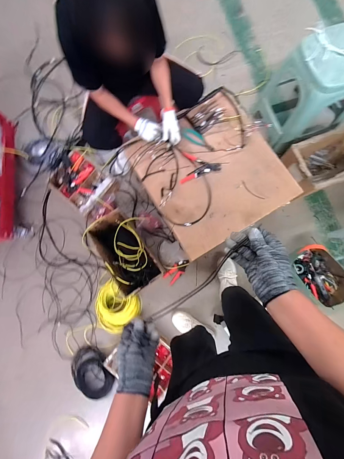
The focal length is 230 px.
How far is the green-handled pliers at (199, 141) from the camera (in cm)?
112.0
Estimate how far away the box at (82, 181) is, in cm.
133.1
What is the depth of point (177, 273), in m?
1.280
